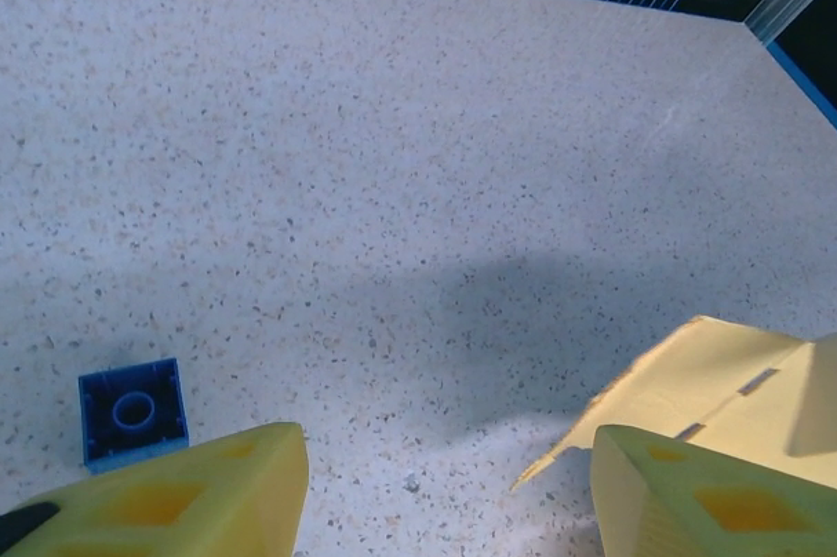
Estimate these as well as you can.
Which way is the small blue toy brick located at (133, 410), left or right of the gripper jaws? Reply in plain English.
Left, I think.
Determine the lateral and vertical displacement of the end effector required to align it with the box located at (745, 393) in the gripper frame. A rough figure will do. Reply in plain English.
It's 0.10 m to the right and 0.05 m down.
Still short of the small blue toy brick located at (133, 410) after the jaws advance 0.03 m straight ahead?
yes
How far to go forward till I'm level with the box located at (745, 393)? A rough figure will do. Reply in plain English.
I'd say 0.07 m.
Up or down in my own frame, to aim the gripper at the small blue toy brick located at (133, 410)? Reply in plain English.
It's down in the gripper's frame.
